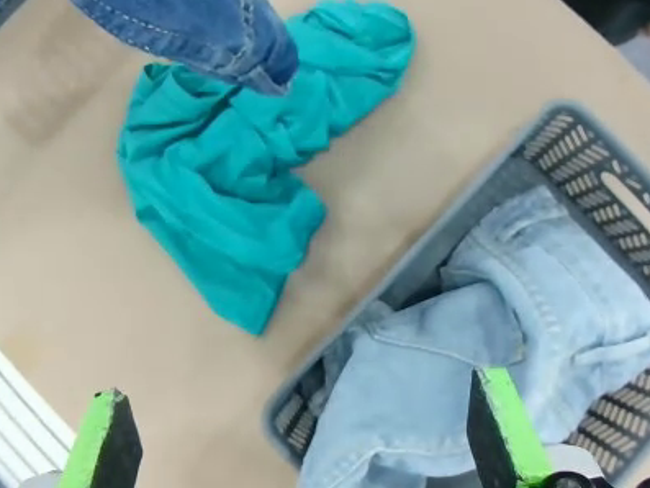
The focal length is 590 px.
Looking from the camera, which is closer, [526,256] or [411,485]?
[411,485]

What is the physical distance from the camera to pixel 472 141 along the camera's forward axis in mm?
495

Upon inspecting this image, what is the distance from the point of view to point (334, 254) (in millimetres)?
494

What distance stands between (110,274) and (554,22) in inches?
18.19

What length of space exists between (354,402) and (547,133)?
0.25 meters

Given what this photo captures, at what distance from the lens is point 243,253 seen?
17.56 inches

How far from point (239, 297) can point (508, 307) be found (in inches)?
8.73

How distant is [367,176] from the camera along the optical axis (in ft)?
1.63

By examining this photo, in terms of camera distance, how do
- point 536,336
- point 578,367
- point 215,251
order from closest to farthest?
point 536,336, point 578,367, point 215,251

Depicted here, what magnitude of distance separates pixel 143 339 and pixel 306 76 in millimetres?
261

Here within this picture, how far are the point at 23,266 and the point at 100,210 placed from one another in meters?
0.09

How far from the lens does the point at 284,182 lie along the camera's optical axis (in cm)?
47.1

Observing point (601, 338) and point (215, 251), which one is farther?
point (215, 251)

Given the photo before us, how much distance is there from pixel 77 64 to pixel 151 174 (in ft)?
0.50

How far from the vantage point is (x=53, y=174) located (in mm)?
508

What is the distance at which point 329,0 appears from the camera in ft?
1.60

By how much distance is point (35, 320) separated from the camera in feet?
1.64

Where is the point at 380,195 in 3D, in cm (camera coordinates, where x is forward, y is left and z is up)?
(49.5, -4.6, 4.0)

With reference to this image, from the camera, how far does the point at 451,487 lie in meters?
0.47

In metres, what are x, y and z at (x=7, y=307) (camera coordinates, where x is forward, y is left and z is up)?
(0.502, 0.297, -0.059)

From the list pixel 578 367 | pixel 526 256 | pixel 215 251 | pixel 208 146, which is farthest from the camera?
pixel 215 251

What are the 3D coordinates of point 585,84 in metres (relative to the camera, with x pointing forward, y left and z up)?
(0.495, -0.236, 0.145)
